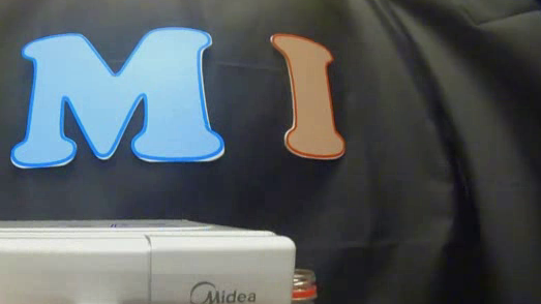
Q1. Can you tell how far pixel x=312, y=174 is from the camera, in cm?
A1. 63.3 centimetres.

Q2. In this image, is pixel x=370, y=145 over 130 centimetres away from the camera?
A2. no

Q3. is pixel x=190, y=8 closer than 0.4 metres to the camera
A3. no

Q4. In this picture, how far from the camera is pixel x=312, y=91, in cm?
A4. It's roughly 68.3 centimetres from the lens.

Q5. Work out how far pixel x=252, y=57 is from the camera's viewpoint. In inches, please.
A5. 25.3 inches, roughly.

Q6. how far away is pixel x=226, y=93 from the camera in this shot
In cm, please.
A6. Roughly 59.1 centimetres.

